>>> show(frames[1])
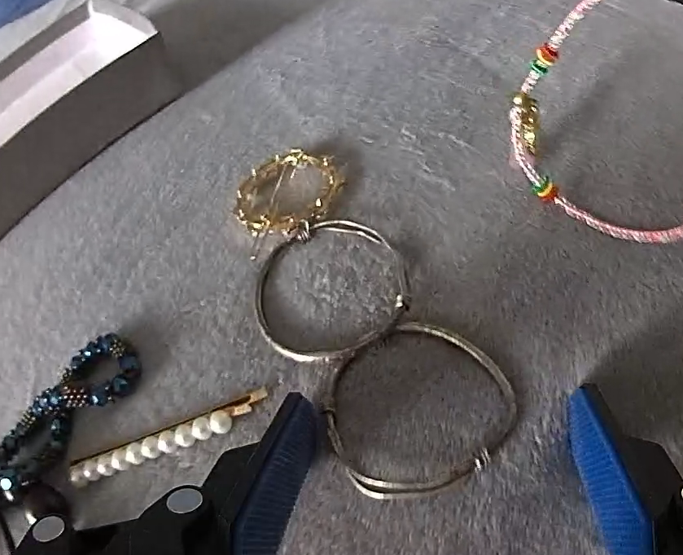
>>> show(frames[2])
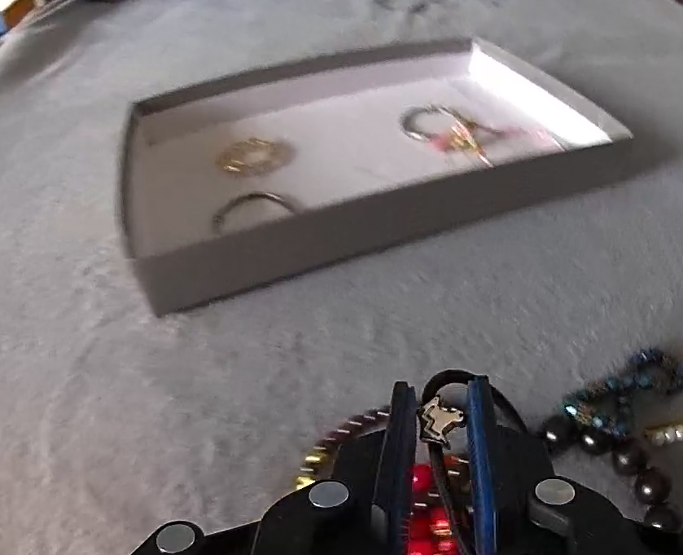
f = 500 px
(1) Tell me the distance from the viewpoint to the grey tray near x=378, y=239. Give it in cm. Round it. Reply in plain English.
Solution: Depth: 24 centimeters.
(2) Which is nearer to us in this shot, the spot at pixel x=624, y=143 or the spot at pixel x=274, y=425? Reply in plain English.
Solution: Should be the spot at pixel x=274, y=425.
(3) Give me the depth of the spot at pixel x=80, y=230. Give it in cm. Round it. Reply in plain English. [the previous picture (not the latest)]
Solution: 19 centimeters or so.
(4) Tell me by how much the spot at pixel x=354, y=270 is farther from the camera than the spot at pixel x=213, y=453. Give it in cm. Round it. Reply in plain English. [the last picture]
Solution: Around 6 centimeters, I think.
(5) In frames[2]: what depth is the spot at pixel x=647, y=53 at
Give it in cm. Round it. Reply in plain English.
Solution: Its depth is about 50 centimeters.
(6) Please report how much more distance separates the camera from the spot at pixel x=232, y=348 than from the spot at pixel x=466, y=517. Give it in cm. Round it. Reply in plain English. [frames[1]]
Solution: Something like 4 centimeters.
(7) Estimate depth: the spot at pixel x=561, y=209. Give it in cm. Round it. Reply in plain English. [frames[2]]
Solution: I'd say 27 centimeters.
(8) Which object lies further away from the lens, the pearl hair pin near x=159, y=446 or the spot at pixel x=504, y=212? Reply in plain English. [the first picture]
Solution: The spot at pixel x=504, y=212 is further away.
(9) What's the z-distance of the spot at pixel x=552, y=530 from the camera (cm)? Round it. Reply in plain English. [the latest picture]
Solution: I'd estimate 6 centimeters.
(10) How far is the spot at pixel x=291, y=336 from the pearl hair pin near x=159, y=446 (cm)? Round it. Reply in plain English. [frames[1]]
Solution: I get 5 centimeters.
